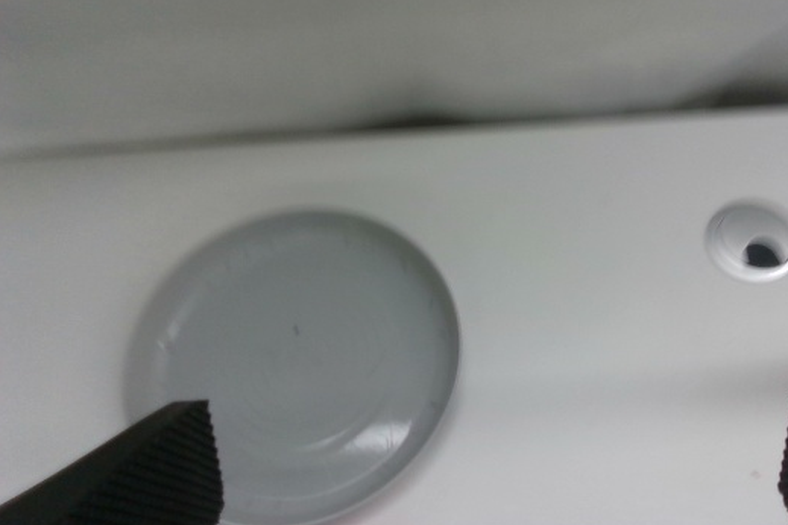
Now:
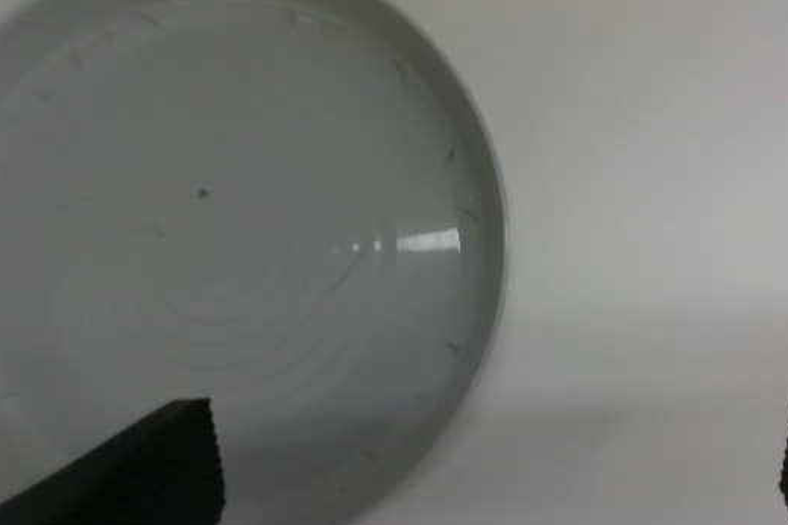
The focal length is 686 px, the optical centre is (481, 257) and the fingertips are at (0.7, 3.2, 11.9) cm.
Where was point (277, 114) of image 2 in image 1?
[336, 289]
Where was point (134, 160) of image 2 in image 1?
[257, 315]
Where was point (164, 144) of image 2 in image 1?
[274, 306]
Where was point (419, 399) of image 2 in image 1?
[414, 435]
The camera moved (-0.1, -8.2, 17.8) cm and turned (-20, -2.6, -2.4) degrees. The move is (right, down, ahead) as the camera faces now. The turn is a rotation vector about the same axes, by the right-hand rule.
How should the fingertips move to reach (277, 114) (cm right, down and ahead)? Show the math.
In image 1: (336, 289)
Lens distortion: small
Without the rotation = (336, 289) rotated by (20, 2.6, 2.4) degrees = (366, 38)
Disparity in x = 366 - 277 = 89 px
Pixels from centre = 366 - 481 = -115 px
Depth = (focal length · move right - pixels from centre · move ahead) / disparity = (686 · (-0.1) - (-115) · 17.8) / 89 = (-68.6 - (-2047)) / 89 = 1978.4 / 89 = 22.2 cm
Right of the camera = (x - centre x) · depth / focal length = (277 - 481) · 22.2 / 686 = -6.6 cm
Down from the camera = (y - centre y) · depth / focal length = (114 - 257) · 22.2 / 686 = -4.6 cm
Offset = (right, down, depth) - fingertips = (-6.6, -4.6, 22.2) - (0.7, 3.2, 11.9) = (-7.3, -7.8, 10.3) cm
Between the fingers? no
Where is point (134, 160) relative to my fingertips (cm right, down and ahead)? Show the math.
In image 1: (257, 315)
Lens distortion: small
Without the rotation = (257, 315) rotated by (20, 2.6, 2.4) degrees = (287, 63)
Disparity in x = 287 - 134 = 153 px
Pixels from centre = 287 - 481 = -194 px
Depth = (focal length · move right - pixels from centre · move ahead) / disparity = (686 · (-0.1) - (-194) · 17.8) / 153 = (-68.6 - (-3453.2)) / 153 = 3384.6 / 153 = 22.1 cm
Right of the camera = (x - centre x) · depth / focal length = (134 - 481) · 22.1 / 686 = -11.2 cm
Down from the camera = (y - centre y) · depth / focal length = (160 - 257) · 22.1 / 686 = -3.1 cm
Offset = (right, down, depth) - fingertips = (-11.2, -3.1, 22.1) - (0.7, 3.2, 11.9) = (-11.9, -6.3, 10.2) cm
Between the fingers? no
